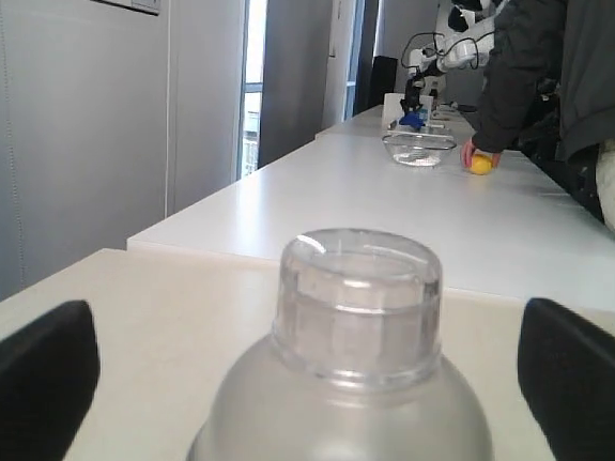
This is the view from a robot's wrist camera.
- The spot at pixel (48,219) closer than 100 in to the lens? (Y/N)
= Y
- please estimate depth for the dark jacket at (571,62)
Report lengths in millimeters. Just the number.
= 935
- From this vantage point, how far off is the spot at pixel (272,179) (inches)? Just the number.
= 46.6
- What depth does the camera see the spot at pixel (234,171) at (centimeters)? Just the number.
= 221.0
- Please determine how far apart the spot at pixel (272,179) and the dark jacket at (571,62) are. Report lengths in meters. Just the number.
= 0.630
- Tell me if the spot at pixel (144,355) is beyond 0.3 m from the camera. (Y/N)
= Y
